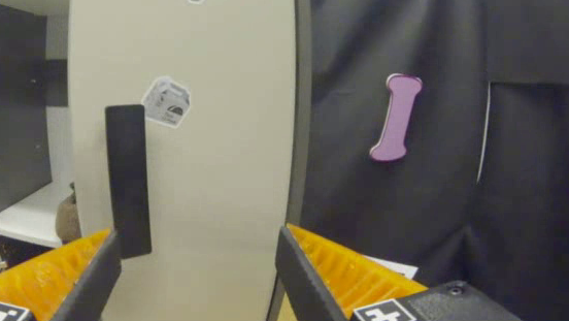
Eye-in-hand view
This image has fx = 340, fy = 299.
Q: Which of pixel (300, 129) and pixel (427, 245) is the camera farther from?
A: Pixel (427, 245).
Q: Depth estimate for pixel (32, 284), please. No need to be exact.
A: 82 mm.
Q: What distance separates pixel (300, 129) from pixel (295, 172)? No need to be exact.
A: 61 mm.
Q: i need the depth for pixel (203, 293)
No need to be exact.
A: 388 mm.
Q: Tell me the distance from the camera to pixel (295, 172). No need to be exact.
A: 413 mm.
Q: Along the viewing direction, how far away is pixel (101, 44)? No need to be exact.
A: 236 mm.
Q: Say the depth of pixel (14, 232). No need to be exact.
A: 396 mm.
